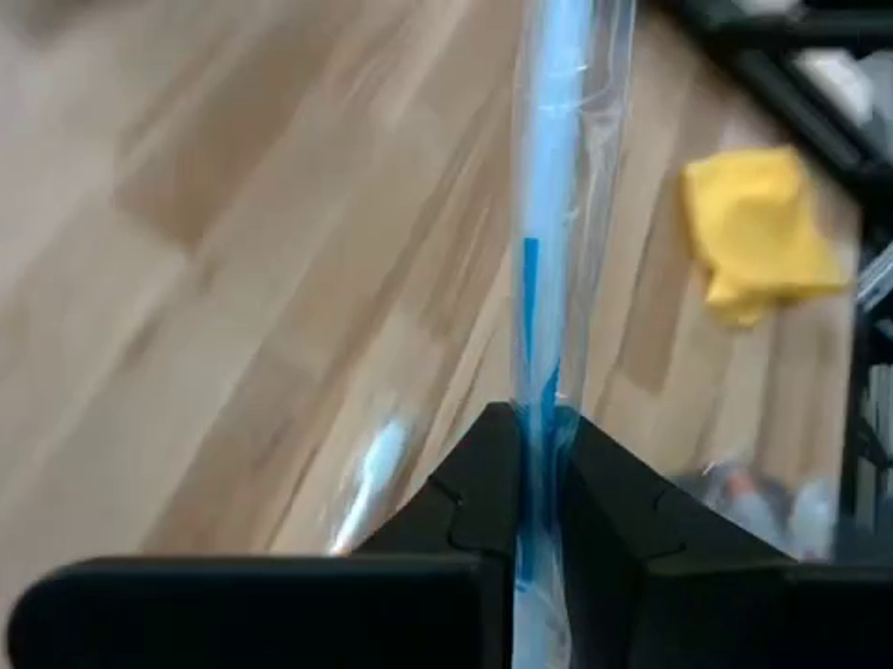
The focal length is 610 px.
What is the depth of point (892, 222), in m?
0.56
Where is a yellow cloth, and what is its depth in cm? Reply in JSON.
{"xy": [761, 248], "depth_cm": 42.7}
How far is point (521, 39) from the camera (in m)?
0.39
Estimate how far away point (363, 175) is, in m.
0.31
